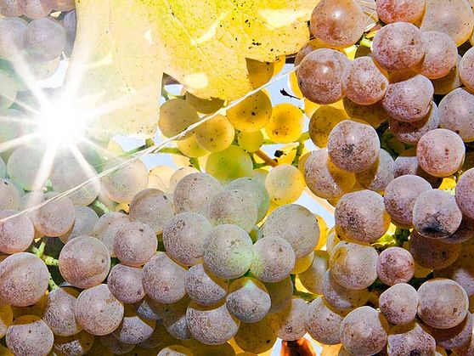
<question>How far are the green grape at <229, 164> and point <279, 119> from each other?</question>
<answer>2 cm</answer>
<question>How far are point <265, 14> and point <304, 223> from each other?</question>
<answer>6 cm</answer>
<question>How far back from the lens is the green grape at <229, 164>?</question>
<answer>32 cm</answer>
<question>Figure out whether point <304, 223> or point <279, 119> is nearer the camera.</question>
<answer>point <304, 223></answer>
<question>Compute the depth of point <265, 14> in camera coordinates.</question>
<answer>29 cm</answer>
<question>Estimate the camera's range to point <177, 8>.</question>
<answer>29 cm</answer>
